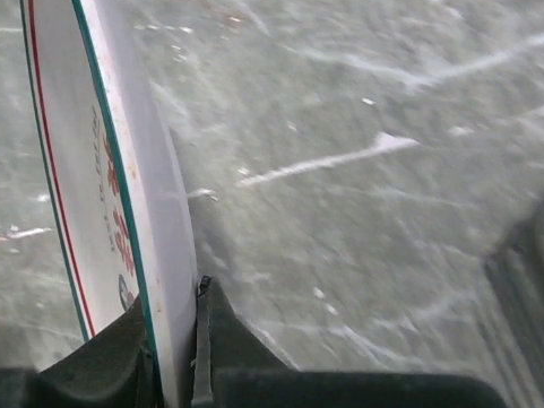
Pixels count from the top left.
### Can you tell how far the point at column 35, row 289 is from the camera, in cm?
Approximately 27 centimeters

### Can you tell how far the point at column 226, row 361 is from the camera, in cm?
Approximately 8 centimeters

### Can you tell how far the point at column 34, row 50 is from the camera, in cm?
Approximately 21 centimeters

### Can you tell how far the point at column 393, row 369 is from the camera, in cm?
Approximately 26 centimeters

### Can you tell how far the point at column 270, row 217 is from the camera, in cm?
Approximately 27 centimeters

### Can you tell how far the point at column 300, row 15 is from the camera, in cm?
Approximately 30 centimeters

